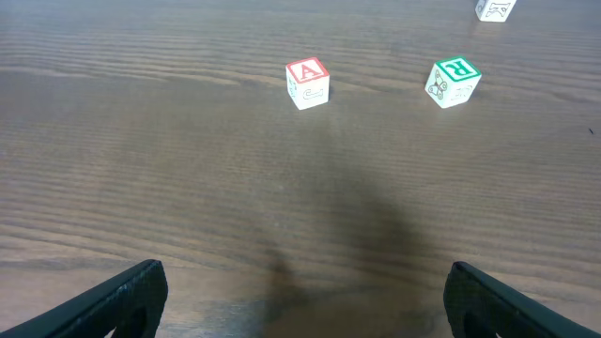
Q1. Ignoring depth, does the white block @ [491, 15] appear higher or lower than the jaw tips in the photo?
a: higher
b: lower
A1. a

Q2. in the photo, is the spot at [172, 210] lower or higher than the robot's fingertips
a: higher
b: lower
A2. a

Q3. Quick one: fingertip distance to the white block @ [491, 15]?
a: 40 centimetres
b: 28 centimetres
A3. a

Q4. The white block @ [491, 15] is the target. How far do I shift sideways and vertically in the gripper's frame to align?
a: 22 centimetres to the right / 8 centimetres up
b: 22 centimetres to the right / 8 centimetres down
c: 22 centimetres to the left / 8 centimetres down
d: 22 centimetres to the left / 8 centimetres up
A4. a

